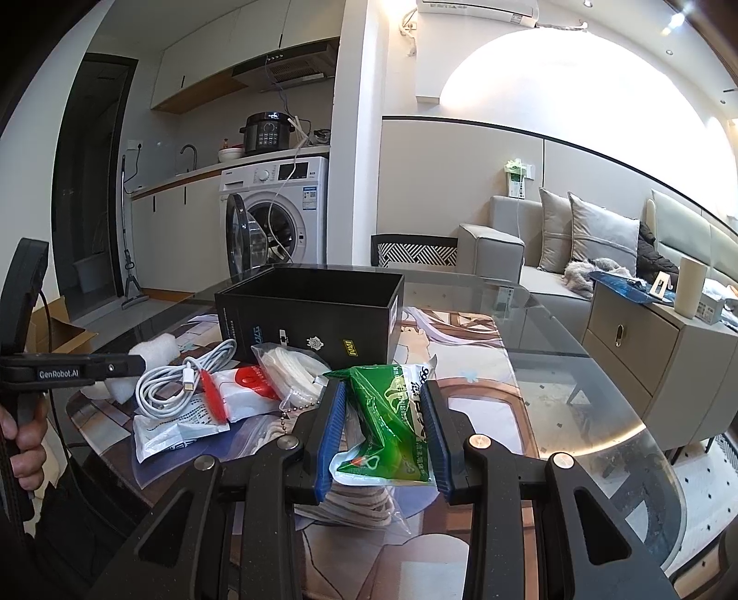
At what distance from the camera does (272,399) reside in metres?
0.199

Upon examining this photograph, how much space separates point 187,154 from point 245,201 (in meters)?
1.424

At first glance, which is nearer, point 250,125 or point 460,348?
point 460,348

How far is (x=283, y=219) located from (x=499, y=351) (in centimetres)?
123.7

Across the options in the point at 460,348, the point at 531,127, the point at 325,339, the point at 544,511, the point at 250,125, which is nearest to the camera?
the point at 544,511

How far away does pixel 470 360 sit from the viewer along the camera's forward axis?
11.73 inches

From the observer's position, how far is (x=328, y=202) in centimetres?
121.6

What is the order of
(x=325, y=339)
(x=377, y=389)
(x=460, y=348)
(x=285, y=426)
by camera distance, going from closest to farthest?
(x=377, y=389)
(x=285, y=426)
(x=325, y=339)
(x=460, y=348)

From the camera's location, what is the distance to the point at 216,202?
135.3cm

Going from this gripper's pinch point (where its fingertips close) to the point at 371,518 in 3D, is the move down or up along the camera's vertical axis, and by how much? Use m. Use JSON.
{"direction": "down", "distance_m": 0.062}

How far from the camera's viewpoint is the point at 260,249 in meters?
1.124

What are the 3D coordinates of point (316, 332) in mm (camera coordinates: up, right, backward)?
(-11, -57, -242)

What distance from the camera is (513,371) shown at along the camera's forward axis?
10.89 inches

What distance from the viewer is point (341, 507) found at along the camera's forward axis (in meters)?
0.118

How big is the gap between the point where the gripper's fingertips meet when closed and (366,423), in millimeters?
28

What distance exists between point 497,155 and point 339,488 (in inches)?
73.04

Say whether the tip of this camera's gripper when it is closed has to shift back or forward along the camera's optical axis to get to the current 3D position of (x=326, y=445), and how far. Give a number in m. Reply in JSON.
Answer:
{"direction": "back", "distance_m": 0.054}

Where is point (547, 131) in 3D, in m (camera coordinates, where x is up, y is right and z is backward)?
(1.225, 1.072, -1.300)

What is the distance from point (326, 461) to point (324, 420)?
15 millimetres

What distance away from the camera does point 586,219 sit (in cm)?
108.5

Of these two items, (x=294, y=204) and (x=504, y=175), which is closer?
(x=294, y=204)

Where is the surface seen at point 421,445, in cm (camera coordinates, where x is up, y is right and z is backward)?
(-4.5, 1.4, -9.5)

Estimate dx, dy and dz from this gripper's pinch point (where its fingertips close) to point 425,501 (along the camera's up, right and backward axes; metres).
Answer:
(-0.070, 0.024, -0.011)

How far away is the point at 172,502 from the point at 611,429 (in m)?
0.304

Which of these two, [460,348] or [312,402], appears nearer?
[312,402]

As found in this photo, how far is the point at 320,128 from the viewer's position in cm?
150.4

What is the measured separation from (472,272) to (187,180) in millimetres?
1772
